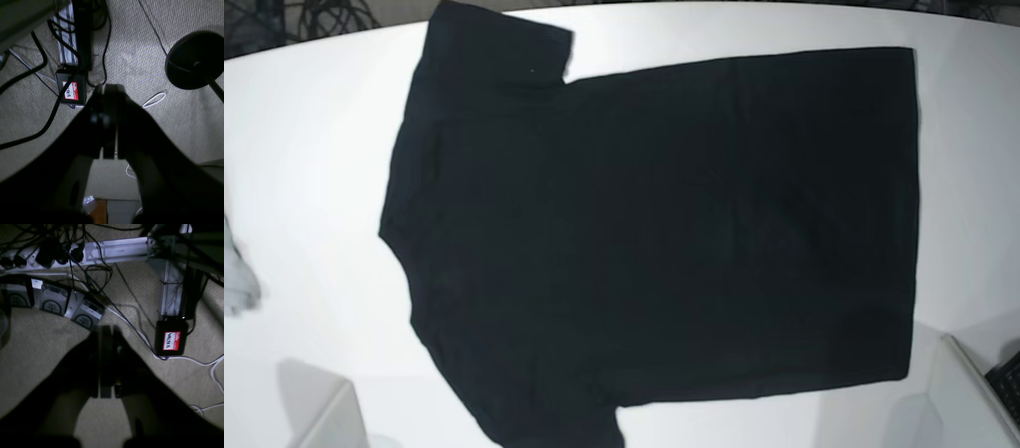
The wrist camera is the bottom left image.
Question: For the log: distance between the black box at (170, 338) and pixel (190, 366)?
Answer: approximately 0.296 meters

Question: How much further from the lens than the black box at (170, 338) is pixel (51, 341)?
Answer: approximately 0.096 meters

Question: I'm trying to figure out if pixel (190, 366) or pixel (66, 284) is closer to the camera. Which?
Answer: pixel (66, 284)

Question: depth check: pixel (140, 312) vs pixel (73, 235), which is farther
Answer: pixel (140, 312)

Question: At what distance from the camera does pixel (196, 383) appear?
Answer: approximately 0.865 meters

